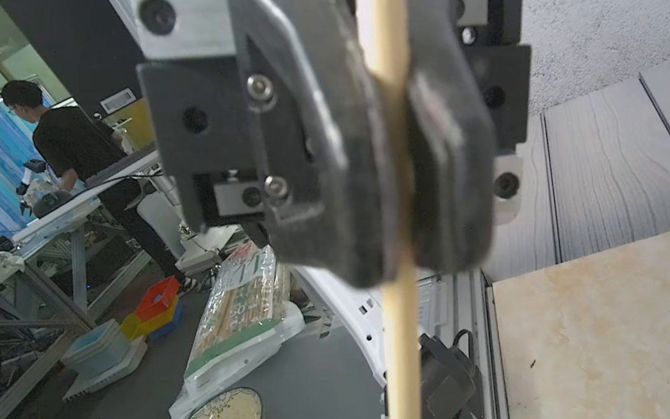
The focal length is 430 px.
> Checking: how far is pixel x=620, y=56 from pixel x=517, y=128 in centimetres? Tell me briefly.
The 3D distance between pixel x=620, y=56 and pixel x=517, y=128 comes to 52.1 cm.
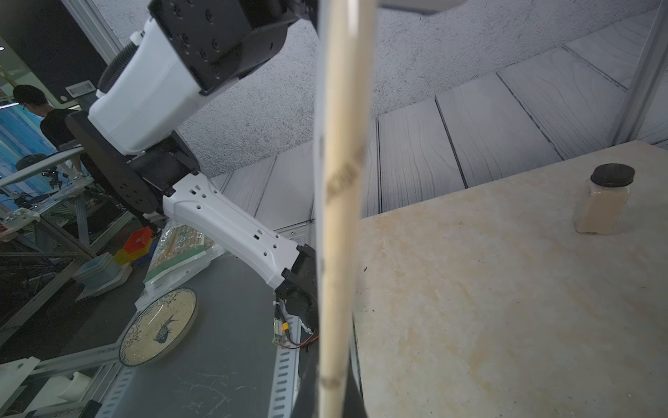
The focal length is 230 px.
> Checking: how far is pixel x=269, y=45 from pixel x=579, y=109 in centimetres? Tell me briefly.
The 3D distance between pixel x=269, y=45 and pixel x=579, y=109 comes to 70.3 cm.
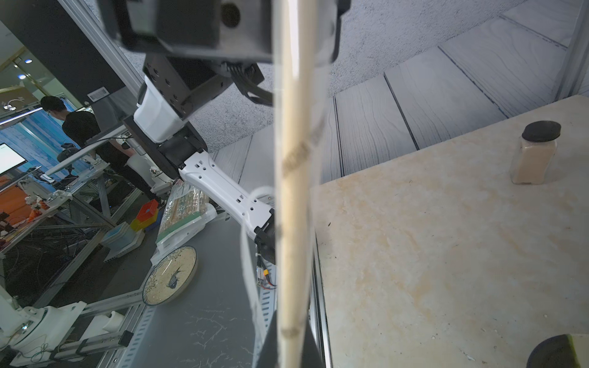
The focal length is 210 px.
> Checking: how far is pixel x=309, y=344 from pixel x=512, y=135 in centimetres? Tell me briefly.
The 3D distance between pixel x=309, y=344 and pixel x=512, y=135 comes to 68.9 cm.
